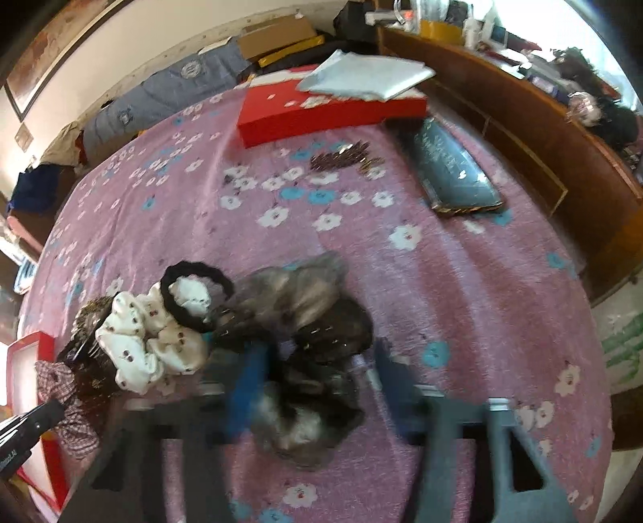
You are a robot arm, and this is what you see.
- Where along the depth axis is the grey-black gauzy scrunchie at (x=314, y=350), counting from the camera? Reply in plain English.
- The camera is 103 millimetres from the grey-black gauzy scrunchie at (x=314, y=350).
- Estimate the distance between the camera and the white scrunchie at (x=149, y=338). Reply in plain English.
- It's roughly 138 millimetres from the lens.
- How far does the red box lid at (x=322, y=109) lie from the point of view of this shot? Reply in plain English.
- 235 millimetres.
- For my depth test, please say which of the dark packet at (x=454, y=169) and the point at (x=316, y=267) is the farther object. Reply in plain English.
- The dark packet at (x=454, y=169) is farther.
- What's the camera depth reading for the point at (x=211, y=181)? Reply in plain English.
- The camera is 245 millimetres from the point at (x=211, y=181).
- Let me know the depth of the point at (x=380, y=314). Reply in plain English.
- Maybe 151 millimetres.
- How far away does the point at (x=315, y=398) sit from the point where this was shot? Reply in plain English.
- Close to 98 millimetres.
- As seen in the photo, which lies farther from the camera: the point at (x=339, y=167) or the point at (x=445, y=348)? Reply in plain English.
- the point at (x=339, y=167)
